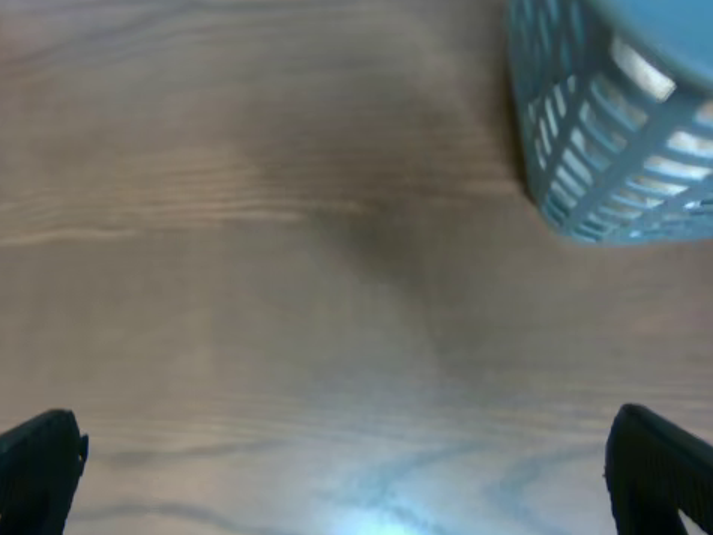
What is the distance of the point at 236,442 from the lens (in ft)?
1.261

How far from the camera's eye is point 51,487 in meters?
0.083

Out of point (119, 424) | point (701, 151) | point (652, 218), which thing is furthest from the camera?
point (119, 424)

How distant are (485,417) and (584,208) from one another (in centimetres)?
16.8

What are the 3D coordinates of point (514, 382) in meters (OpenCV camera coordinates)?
(0.115, 0.085, 0.371)

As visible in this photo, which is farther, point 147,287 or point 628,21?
point 147,287

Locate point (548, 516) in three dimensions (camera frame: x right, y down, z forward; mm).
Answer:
(132, 172, 349)

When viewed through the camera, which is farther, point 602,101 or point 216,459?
point 216,459

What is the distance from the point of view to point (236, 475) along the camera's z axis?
1.242 ft

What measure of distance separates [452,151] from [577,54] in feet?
0.710

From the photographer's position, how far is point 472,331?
1.255 ft

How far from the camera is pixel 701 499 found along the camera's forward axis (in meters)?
0.073

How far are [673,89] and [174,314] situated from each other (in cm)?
37.6

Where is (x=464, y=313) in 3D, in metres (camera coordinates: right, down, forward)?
(0.082, 0.035, 0.386)

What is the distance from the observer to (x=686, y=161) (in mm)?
192

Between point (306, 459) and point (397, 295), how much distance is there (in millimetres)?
146

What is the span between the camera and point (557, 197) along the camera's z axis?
1.007 feet

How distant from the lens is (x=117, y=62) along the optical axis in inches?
19.19

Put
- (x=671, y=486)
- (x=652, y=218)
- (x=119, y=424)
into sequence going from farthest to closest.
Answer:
(x=119, y=424) > (x=652, y=218) > (x=671, y=486)

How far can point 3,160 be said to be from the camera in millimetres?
479

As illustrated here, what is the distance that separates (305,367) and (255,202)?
15.2 centimetres

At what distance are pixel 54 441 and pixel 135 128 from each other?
449 millimetres

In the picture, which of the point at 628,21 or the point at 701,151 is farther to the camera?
the point at 701,151
